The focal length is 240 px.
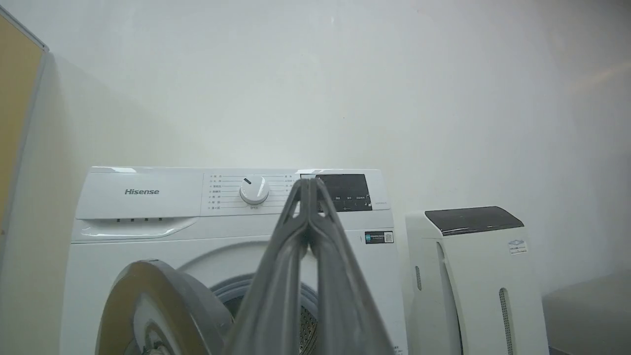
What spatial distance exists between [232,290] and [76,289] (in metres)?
0.241

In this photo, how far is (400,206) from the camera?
1016mm

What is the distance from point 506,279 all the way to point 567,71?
1.493m

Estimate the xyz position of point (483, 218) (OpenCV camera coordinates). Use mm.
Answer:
(592, 161, 815)

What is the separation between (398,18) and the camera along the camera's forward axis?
3.855ft

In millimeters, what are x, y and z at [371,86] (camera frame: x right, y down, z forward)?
(268, -392, 1092)

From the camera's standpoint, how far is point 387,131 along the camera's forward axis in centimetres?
107.1

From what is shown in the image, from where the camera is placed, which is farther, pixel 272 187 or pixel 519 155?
pixel 519 155

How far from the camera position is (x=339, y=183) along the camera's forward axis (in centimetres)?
53.3

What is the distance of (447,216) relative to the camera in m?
0.811

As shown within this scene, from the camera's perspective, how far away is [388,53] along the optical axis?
1122 millimetres

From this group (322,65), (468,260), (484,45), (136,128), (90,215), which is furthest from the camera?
(484,45)

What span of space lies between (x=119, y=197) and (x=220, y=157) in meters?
0.504

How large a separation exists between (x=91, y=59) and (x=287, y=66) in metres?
0.735

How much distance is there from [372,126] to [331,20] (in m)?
0.534

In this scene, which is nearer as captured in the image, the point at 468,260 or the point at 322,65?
the point at 468,260

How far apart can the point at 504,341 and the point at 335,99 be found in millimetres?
1029

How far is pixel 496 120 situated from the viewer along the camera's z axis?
1209 millimetres

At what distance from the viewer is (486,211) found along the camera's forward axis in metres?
0.847

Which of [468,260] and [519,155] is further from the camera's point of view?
[519,155]

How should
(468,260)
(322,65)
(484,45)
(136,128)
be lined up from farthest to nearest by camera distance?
1. (484,45)
2. (322,65)
3. (136,128)
4. (468,260)

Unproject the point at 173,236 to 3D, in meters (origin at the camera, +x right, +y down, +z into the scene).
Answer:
(-0.242, 0.113, 0.414)

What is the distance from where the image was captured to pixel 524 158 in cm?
120.1
